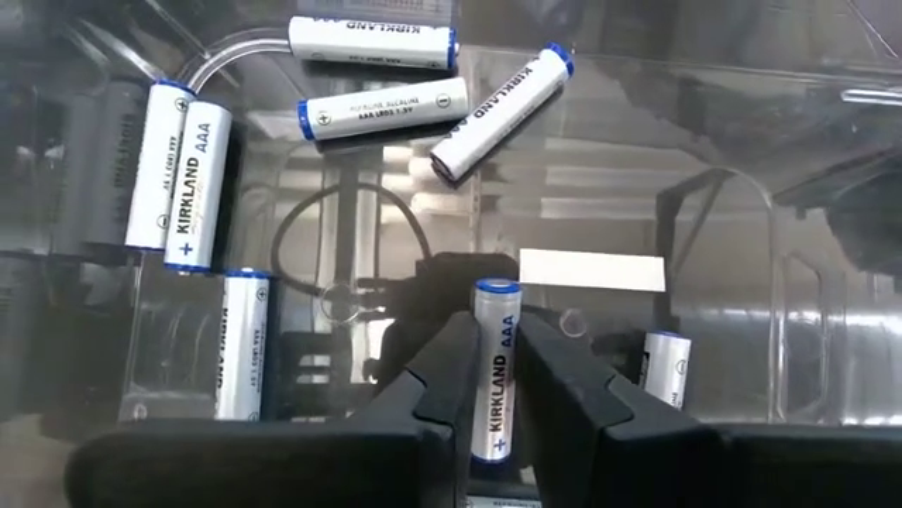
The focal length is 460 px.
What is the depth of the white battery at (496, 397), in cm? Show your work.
True size ≈ 4.4 cm
Opposite edges: (495, 463), (498, 278)
Size in the image = √((498 − 495)² + (463 − 278)²) = 185 px
Depth = focal length × true size ÷ size in the image = 460 × 4.4 ÷ 185 = 10.9 cm
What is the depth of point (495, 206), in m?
0.126
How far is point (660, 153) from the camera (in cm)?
12.8
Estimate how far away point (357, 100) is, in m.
0.119
